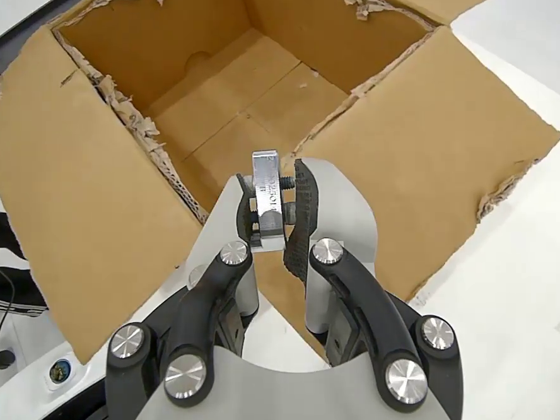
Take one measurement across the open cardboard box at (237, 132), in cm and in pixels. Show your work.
Physical size ≈ 37.1 cm
Endpoints: (8, 213), (467, 51)
Apparent size = sqrt((467 - 8)^2 + (213 - 51)^2) = 487 px
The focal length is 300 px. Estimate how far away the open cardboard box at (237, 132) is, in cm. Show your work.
Distance from the camera = focal length * physical size / apparent size = 300 * 37.1 / 487 = 22.9 cm
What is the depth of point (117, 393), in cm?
6.0
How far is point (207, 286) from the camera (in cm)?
7.6
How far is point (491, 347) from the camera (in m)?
0.28
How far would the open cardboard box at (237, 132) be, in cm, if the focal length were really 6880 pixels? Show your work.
Distance from the camera = focal length * physical size / apparent size = 6880 * 37.1 / 487 = 524.1 cm
